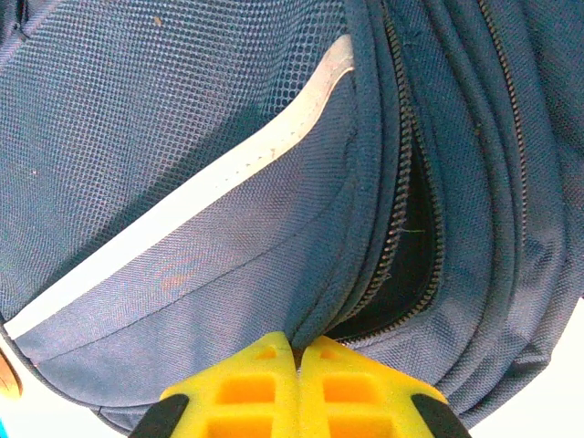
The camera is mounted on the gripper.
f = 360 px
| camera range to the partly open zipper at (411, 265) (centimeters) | 10 |
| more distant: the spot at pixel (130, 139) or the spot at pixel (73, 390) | spot at pixel (73, 390) |
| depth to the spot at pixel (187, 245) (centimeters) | 12 |
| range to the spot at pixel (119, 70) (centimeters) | 12 |
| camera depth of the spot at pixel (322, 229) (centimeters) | 9 |
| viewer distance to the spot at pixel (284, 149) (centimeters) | 10 |
